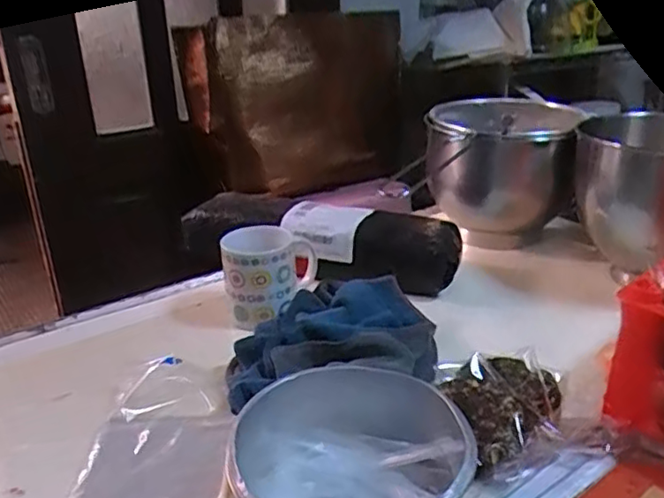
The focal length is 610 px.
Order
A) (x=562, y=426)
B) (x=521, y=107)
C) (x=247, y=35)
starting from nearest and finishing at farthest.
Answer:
(x=562, y=426) < (x=521, y=107) < (x=247, y=35)

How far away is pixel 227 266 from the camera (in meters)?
0.68

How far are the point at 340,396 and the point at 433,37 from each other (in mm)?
1552

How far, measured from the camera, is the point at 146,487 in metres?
0.46

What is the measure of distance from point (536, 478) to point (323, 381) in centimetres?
16.8

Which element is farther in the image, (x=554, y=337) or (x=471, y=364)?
(x=554, y=337)

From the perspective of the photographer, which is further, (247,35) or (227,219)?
(247,35)

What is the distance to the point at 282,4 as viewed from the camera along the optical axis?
1.81 m

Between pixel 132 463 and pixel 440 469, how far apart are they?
0.784 ft

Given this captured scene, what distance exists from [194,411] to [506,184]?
1.832 ft

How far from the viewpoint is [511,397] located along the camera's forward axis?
495mm

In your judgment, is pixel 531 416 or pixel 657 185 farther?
pixel 657 185

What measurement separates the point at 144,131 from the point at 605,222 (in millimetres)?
1180

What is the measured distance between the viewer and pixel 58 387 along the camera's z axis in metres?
0.59

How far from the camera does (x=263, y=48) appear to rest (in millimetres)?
1461

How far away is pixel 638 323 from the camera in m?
0.45

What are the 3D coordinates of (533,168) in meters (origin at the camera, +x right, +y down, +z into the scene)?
(0.284, -0.114, 0.865)

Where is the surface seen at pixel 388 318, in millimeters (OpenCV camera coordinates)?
(57, 70, 623)

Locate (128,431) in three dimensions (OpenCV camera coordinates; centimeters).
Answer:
(-17.5, 15.6, 52.7)

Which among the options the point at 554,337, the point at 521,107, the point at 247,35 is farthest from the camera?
the point at 247,35

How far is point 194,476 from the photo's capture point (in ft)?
1.56

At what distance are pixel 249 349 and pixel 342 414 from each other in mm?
144

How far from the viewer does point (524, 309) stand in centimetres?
72.7
